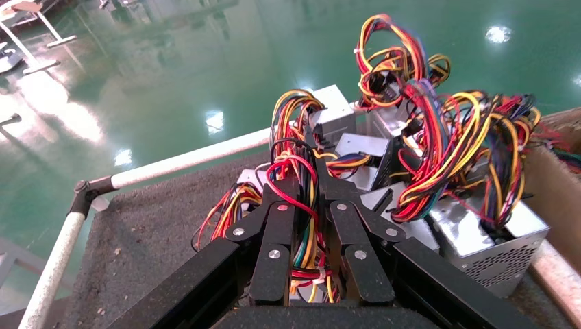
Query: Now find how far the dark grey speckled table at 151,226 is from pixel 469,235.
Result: 504 millimeters
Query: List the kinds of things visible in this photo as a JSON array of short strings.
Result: ["black gripper", "metal power supply units", "multicoloured cables", "dark grey work surface", "white pipe rails", "black pipe joint", "brown cardboard", "glossy green floor"]
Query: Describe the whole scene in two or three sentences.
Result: A black gripper reaches over a dark grey surface edged with white pipe rails, where several metal power supply units are piled with tangles of red, yellow, black and other coloured cables. A piece of brown cardboard is at the right side. Beyond the surface is a glossy green floor reflecting bright lights.
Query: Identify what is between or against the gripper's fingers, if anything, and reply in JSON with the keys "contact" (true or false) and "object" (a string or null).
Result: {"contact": true, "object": "bundle of multicoloured cables"}
